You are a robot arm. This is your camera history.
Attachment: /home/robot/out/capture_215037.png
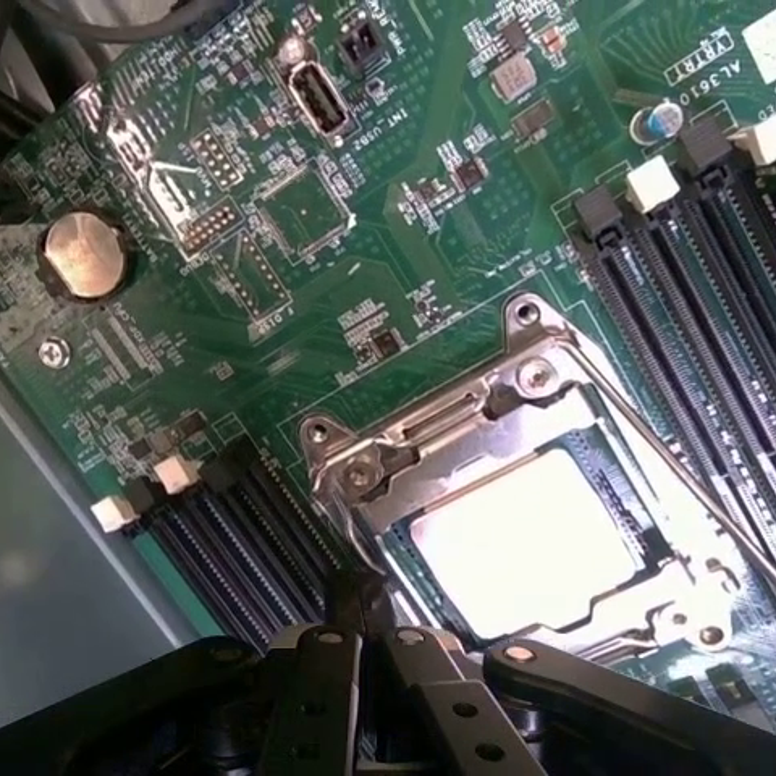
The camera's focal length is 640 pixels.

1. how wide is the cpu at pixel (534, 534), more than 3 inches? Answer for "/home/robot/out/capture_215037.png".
No.
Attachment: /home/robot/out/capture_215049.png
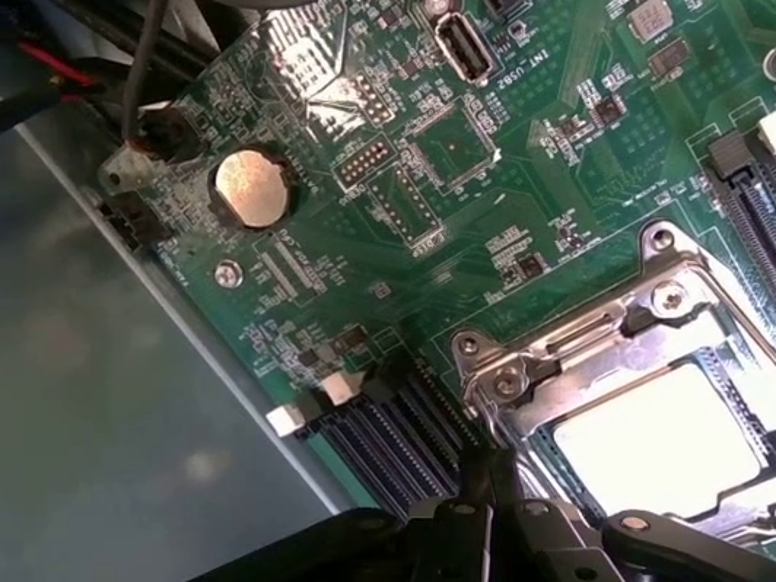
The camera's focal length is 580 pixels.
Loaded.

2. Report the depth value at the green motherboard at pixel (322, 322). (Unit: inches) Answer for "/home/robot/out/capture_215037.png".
Around 5.9 inches.
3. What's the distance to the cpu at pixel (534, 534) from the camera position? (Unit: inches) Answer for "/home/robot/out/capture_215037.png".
Around 5.8 inches.
